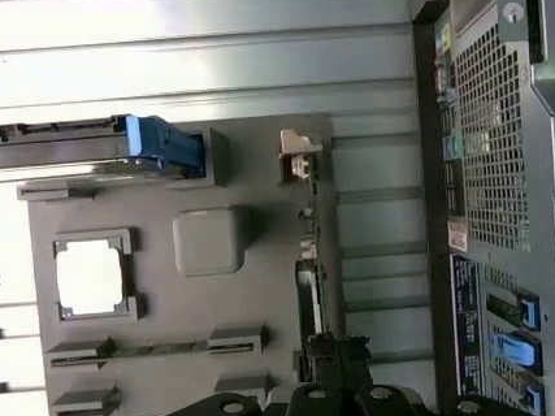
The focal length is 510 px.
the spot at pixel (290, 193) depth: 14.4 inches.
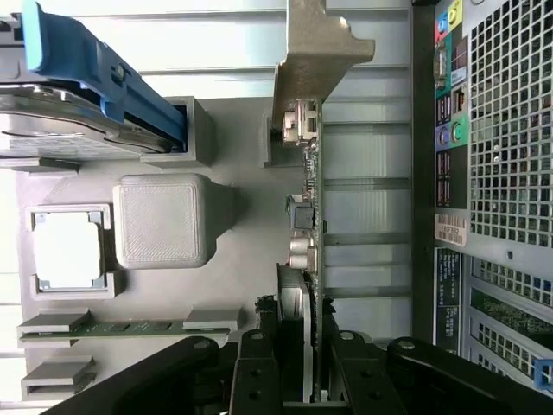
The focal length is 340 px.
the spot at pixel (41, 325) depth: 8.6 inches.
